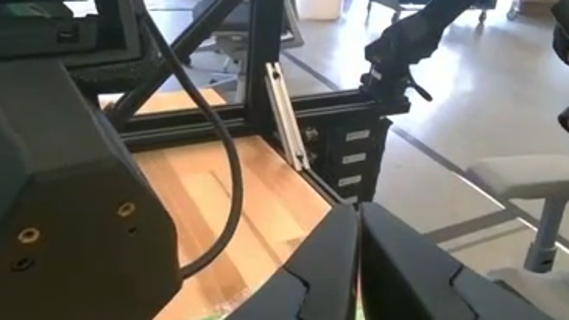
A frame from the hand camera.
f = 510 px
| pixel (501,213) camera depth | 2052 millimeters |
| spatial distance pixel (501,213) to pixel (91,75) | 2130 millimeters |
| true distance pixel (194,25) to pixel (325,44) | 3236 millimeters |
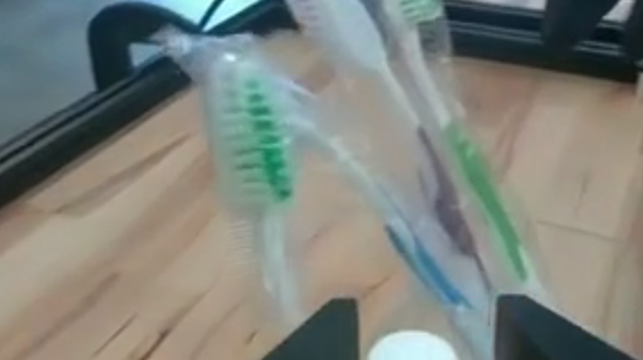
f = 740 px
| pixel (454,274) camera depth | 235 millimeters |
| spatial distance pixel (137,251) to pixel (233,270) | 54 millimeters |
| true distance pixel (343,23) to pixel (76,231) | 258 millimeters |
